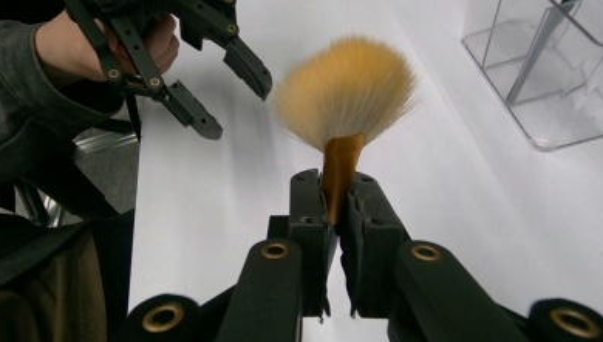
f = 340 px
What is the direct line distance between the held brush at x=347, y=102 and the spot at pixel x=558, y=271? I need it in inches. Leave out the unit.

7.4

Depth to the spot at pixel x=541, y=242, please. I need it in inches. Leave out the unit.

7.9

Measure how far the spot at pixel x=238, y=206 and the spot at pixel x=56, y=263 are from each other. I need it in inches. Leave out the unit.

9.3

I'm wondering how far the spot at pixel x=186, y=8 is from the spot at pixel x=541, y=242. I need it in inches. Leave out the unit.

10.4

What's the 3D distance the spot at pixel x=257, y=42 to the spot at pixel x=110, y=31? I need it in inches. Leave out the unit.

6.7

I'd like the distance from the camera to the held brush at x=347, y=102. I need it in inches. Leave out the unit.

3.2

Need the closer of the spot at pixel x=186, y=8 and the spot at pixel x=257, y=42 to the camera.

spot at pixel x=186, y=8

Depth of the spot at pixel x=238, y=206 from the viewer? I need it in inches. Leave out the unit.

10.4

